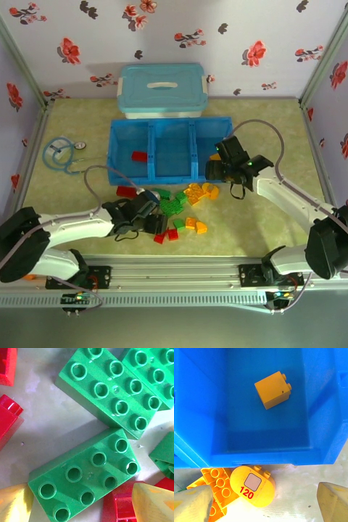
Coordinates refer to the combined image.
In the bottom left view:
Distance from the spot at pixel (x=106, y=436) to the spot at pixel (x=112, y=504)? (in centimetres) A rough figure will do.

~4 centimeters

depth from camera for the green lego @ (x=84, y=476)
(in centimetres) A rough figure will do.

~9 centimeters

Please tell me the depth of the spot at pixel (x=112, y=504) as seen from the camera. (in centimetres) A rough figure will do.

~10 centimeters

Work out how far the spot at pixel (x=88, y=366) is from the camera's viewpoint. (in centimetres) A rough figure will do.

~9 centimeters

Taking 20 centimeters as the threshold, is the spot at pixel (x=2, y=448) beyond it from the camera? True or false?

false

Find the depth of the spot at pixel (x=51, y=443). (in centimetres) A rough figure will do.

~10 centimeters

